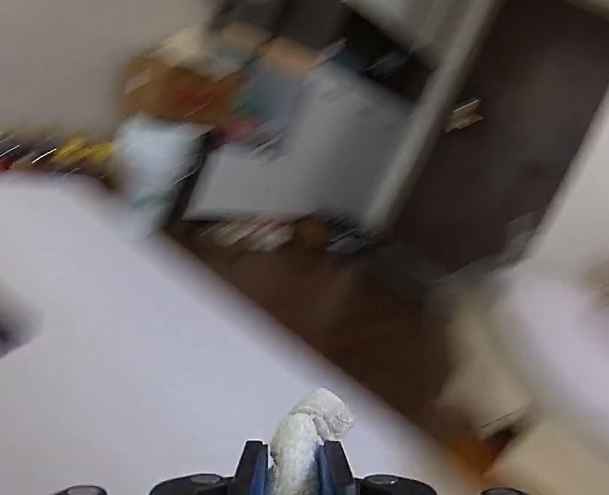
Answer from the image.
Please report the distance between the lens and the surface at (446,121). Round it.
345 cm.

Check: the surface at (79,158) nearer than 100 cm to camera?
No.

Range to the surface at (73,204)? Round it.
48 cm.

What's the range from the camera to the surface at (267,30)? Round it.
252 cm.

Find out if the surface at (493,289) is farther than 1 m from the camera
No.

